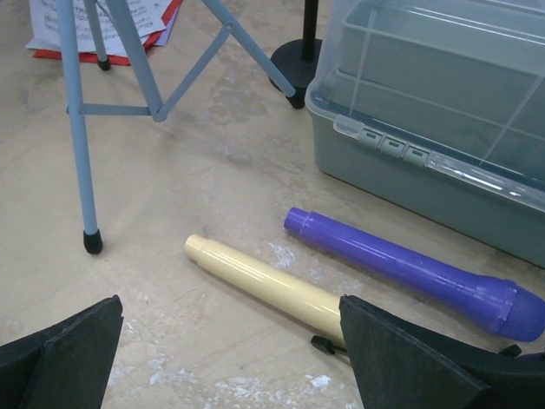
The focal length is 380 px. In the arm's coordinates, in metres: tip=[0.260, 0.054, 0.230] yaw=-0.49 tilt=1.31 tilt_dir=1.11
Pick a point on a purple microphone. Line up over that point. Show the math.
Purple microphone: pixel (503, 307)
Going straight down, the gripper lands at: (258, 388)
Gap right in the image ≈ 0.203 m
Gap up in the image ≈ 0.048 m
Image right, in the arm's axes = (cos(yaw), sin(yaw)) = (cos(-0.49), sin(-0.49)) = (0.882, -0.471)
Image up, in the arm's axes = (-sin(yaw), cos(yaw)) = (0.471, 0.882)
Move = gap right · image right + gap up · image up = 0.203 · (0.882, -0.471) + 0.048 · (0.471, 0.882) = (0.202, -0.053) m
Target = tip + move = (0.260, 0.054) + (0.202, -0.053) = (0.462, 0.001) m
Distance to move = √(0.202² + (-0.053)²) = 0.209 m
Lined up before moving (within 0.02 m)? 0.209 ≥ 0.02, so no
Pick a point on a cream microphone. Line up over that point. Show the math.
Cream microphone: pixel (297, 297)
Going straight down, the gripper lands at: (258, 388)
Gap right in the image ≈ 0.039 m
Gap up in the image ≈ 0.069 m
Image right, in the arm's axes = (cos(yaw), sin(yaw)) = (cos(-0.49), sin(-0.49)) = (0.882, -0.471)
Image up, in the arm's axes = (-sin(yaw), cos(yaw)) = (0.471, 0.882)
Move = gap right · image right + gap up · image up = 0.039 · (0.882, -0.471) + 0.069 · (0.471, 0.882) = (0.067, 0.042) m
Target = tip + move = (0.260, 0.054) + (0.067, 0.042) = (0.327, 0.096) m
Distance to move = √(0.067² + 0.042²) = 0.079 m
Lined up before moving (within 0.02 m)? 0.079 ≥ 0.02, so no
